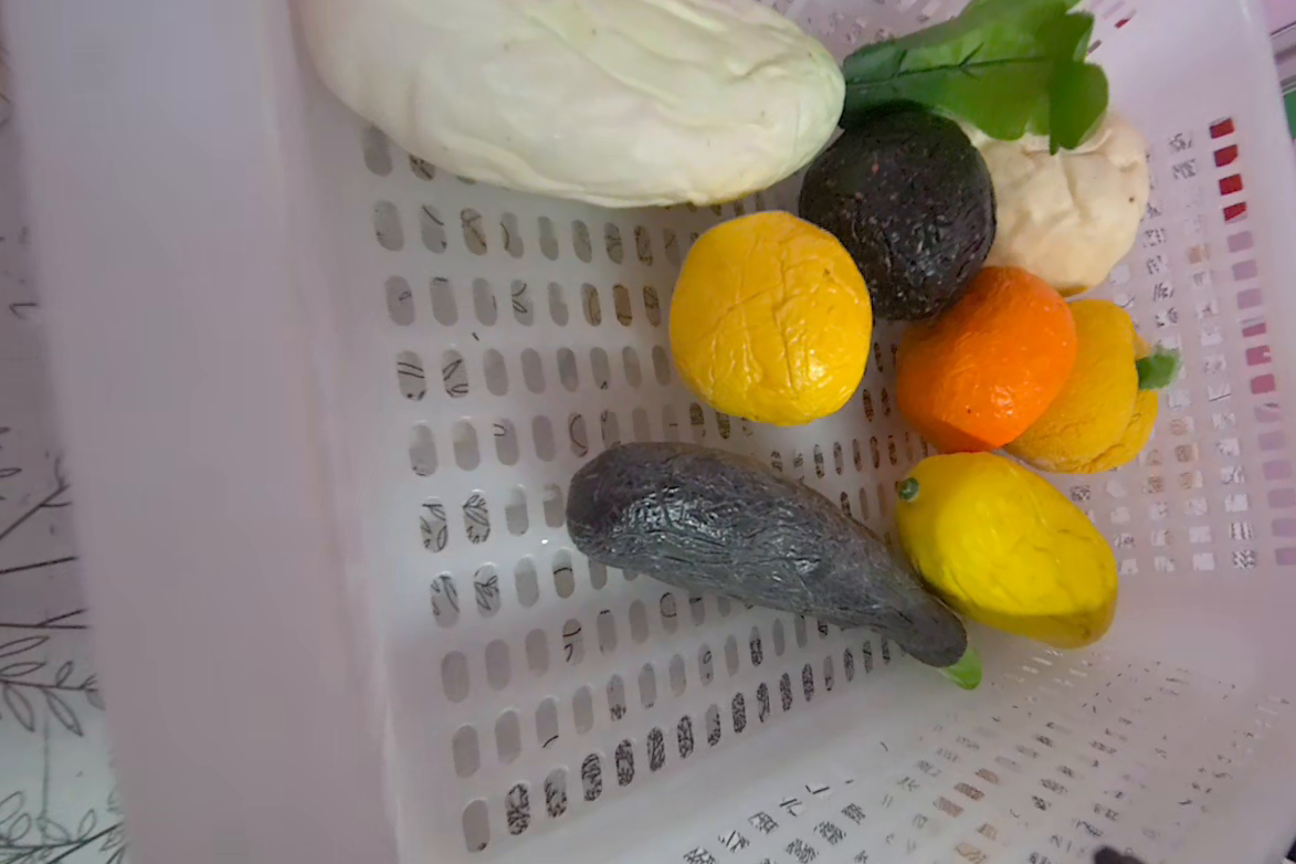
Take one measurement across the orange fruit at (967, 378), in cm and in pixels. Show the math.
True size ≈ 5.9 cm
Edge pixels: (916, 427), (1058, 295)
Size in pixels = √((1058 - 916)² + (427 - 295)²) = 194 px
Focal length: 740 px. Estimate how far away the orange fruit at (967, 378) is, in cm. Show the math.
Distance from the camera = focal length · true size / size in pixels = 740 · 5.9 / 194 = 22.5 cm
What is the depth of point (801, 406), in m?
0.182
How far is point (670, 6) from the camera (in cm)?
16.8
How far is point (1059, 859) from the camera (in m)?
0.191
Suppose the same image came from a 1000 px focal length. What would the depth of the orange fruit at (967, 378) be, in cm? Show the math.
Distance from the camera = focal length · true size / size in pixels = 1000 · 5.9 / 194 = 30.4 cm
